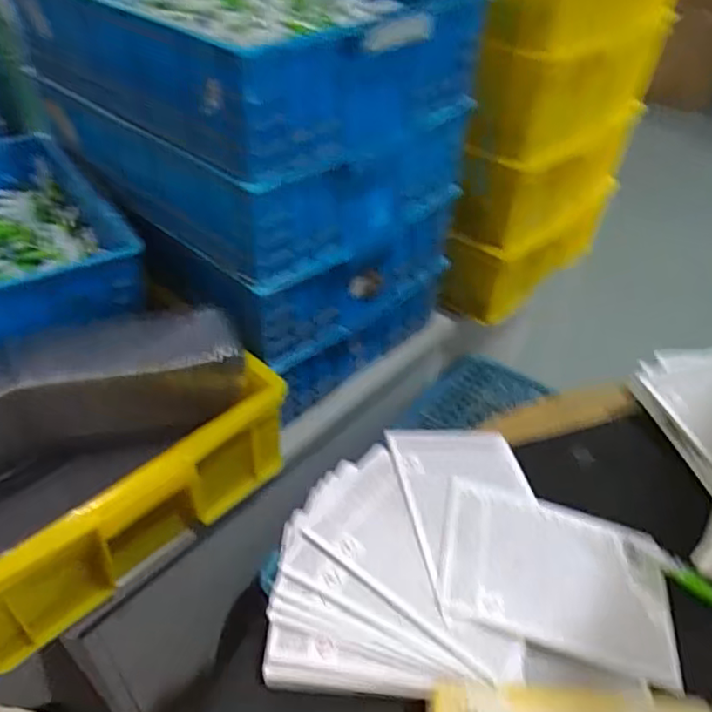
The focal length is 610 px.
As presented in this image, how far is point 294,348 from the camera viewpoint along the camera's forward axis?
73.1 centimetres

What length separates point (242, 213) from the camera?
1.967ft

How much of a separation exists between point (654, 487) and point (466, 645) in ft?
0.69

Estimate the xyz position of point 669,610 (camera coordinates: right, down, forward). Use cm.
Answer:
(23.2, 18.9, 46.2)

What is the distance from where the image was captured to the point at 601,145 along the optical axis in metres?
0.90

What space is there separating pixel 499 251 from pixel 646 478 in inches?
18.84

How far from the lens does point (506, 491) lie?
0.51 metres

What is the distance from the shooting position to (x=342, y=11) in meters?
0.75

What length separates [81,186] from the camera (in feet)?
2.70

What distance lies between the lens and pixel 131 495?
1.871ft

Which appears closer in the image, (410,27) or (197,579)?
(410,27)

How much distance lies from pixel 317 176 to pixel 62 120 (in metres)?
0.42

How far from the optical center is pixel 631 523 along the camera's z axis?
499 millimetres

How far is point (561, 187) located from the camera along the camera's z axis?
2.861 feet

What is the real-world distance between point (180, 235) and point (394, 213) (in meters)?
0.26

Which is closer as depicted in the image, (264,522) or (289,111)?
(289,111)

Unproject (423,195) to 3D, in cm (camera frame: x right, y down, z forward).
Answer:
(8.8, -20.9, 78.9)

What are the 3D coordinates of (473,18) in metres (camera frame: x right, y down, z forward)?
(0.130, -0.374, 0.670)

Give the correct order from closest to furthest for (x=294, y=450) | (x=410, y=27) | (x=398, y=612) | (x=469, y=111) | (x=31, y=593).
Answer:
(x=398, y=612) < (x=31, y=593) < (x=410, y=27) < (x=469, y=111) < (x=294, y=450)

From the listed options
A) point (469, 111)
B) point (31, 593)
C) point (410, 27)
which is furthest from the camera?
point (469, 111)

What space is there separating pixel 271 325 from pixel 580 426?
34.5cm

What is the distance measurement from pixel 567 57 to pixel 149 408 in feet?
2.13
